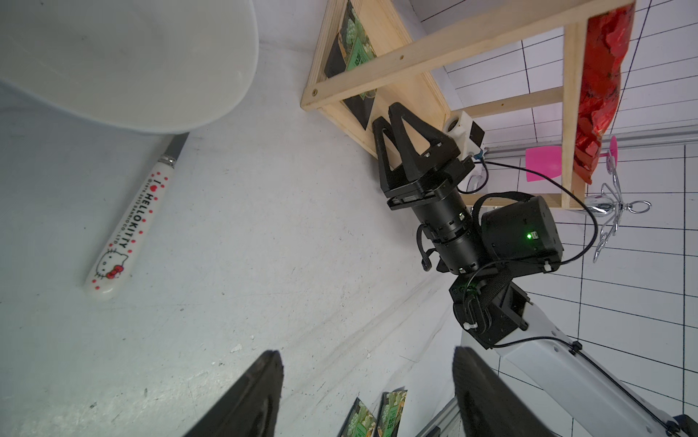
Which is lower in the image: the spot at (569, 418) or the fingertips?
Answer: the spot at (569, 418)
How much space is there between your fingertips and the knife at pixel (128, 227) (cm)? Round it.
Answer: 16
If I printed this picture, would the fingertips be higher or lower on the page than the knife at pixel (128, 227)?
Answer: lower
